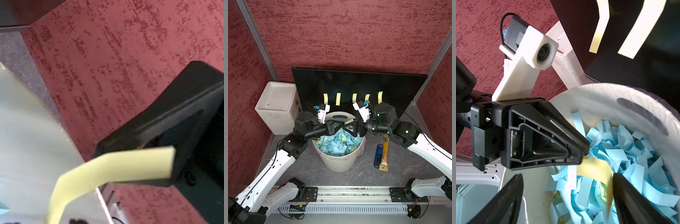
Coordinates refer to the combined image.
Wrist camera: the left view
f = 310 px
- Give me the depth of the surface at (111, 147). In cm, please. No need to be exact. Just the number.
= 14
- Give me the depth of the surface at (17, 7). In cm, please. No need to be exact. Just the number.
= 35
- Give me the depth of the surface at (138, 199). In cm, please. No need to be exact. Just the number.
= 87
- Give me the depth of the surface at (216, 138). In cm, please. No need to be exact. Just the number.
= 18
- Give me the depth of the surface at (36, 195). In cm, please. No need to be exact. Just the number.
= 20
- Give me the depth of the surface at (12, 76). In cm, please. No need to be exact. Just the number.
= 16
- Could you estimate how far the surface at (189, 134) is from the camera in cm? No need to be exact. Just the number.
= 17
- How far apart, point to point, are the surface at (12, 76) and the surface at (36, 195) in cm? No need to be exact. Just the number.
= 8
